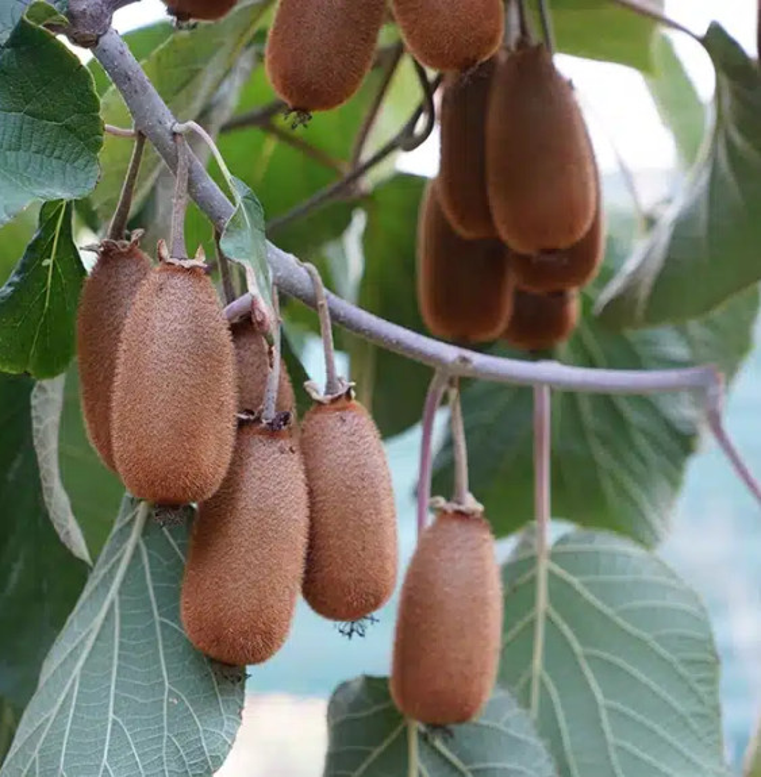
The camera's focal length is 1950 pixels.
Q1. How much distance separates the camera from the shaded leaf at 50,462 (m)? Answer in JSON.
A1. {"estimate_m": 0.659}

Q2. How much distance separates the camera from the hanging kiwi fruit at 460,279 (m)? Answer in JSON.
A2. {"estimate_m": 0.713}

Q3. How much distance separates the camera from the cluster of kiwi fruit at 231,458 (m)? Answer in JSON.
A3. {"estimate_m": 0.545}

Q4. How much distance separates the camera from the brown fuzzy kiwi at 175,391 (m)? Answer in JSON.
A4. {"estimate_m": 0.523}

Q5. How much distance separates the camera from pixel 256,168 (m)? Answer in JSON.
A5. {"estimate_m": 0.888}

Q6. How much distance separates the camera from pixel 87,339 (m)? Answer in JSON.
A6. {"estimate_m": 0.560}

